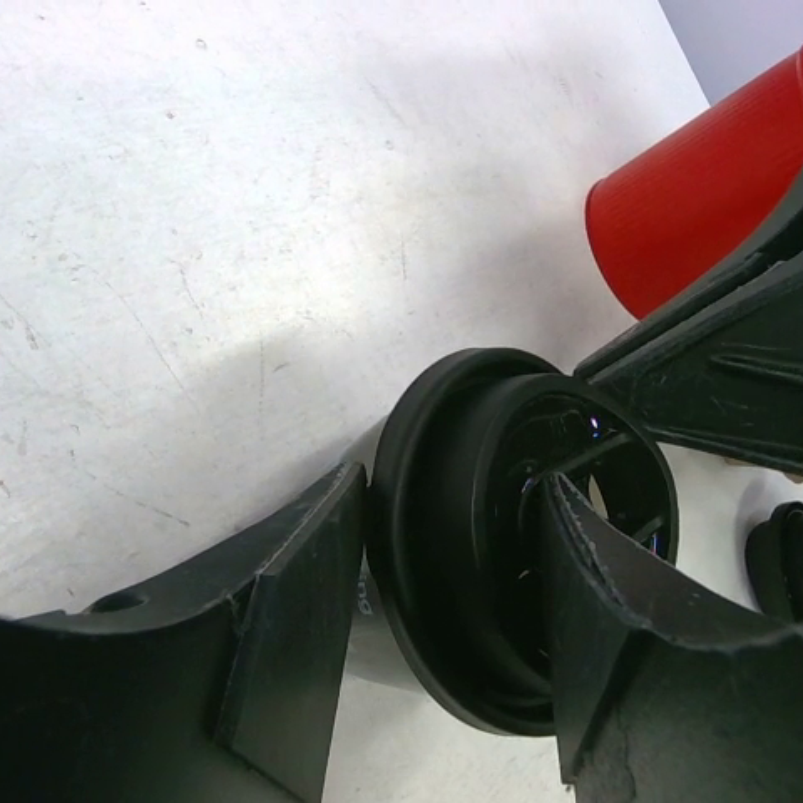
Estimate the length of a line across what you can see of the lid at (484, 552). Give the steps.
Actual size ≈ 7.4 cm
Edges: (409, 666), (594, 389)
Apparent size = √((594 - 409)² + (666 - 389)²) = 333 px
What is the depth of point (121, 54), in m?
0.220
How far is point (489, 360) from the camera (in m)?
0.154
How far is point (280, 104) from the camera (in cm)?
25.9
